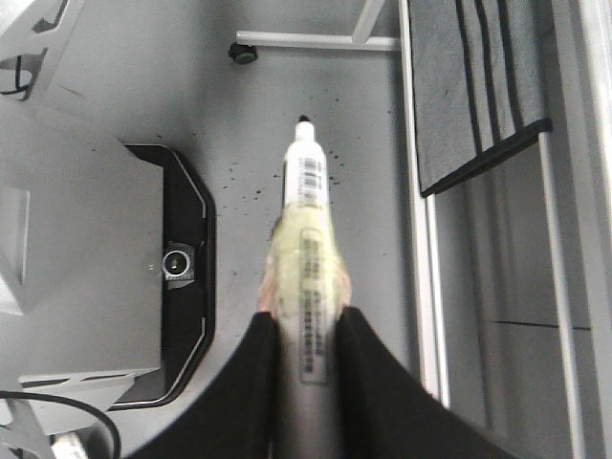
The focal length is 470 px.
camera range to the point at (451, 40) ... 23 in
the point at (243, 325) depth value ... 40 in
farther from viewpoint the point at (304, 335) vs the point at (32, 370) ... the point at (32, 370)
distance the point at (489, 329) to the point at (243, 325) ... 20 in
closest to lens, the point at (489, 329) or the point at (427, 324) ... the point at (427, 324)
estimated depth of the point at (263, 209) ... 42 in
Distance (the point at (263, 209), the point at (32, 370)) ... 25 in
